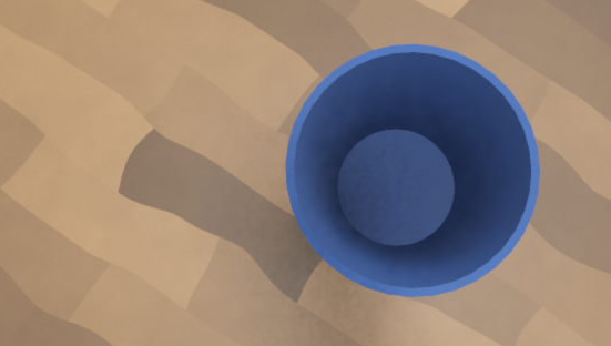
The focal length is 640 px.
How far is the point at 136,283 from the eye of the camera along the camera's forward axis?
0.315 metres

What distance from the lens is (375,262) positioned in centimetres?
25.3

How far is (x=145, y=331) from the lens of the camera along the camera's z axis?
313mm

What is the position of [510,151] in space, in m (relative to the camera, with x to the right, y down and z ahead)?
(0.077, -0.008, 0.235)

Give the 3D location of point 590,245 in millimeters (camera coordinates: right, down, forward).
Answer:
(138, 35, 301)

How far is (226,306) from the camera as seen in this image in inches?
12.24

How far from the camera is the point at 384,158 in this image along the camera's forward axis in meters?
0.309

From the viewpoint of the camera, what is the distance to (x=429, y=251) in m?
0.274

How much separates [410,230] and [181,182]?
0.115m

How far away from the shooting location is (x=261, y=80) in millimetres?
321

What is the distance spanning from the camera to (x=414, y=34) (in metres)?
0.318

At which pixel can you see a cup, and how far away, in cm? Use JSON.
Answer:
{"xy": [413, 170], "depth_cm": 30.7}
